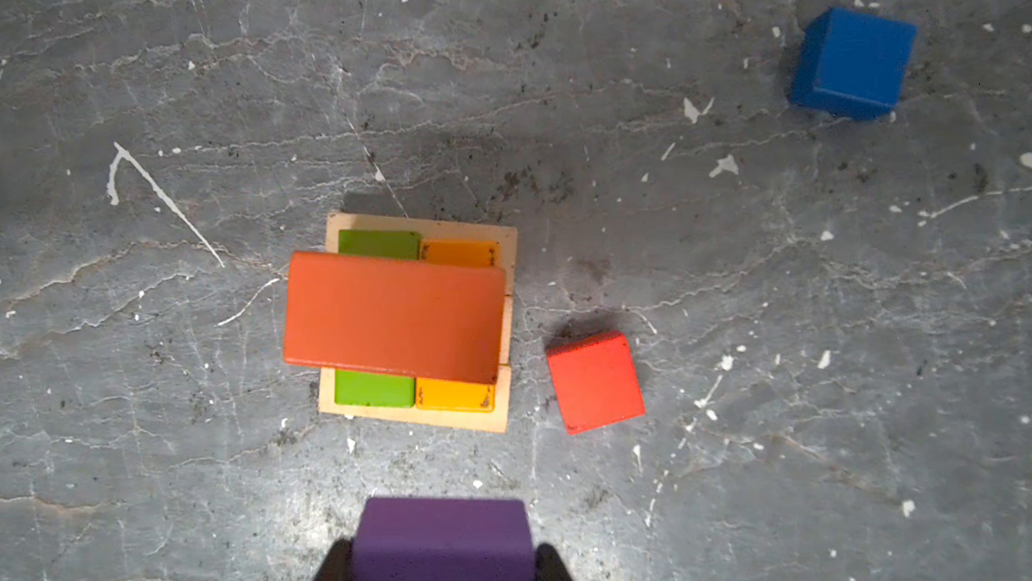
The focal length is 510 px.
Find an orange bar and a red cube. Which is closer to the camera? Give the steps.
Orange bar: pixel (380, 315), depth ≈ 14.0 cm
Red cube: pixel (594, 376), depth ≈ 19.4 cm
Compare the depths: 14.0 < 19.4
Answer: orange bar
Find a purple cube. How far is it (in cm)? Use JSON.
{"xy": [441, 553], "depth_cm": 8.3}
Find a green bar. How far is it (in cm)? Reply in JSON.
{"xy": [365, 388], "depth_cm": 18.6}
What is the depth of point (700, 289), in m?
0.204
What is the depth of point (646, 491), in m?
0.207
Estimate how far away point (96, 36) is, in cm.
22.4
